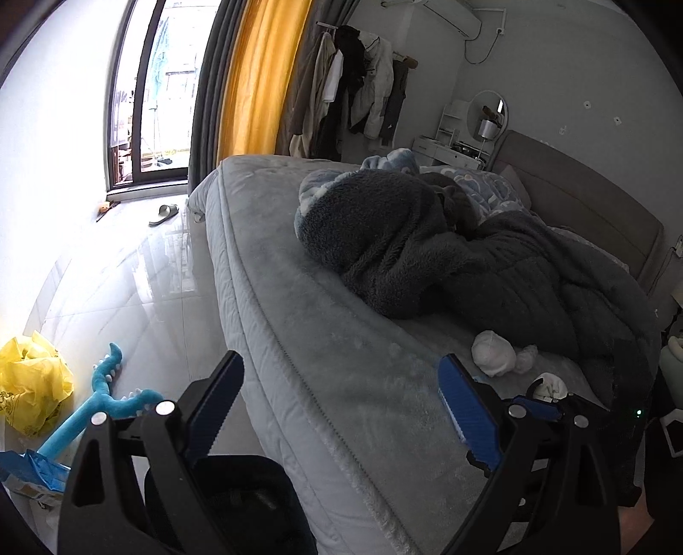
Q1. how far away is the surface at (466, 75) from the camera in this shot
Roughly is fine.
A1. 1.8m

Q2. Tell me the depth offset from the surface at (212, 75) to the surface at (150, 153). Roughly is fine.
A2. 0.4m

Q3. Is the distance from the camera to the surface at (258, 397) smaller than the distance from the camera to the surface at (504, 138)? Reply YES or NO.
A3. YES

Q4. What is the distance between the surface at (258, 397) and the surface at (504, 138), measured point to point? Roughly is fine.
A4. 2.4m

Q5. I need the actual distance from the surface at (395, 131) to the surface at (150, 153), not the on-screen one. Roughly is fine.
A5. 1.9m

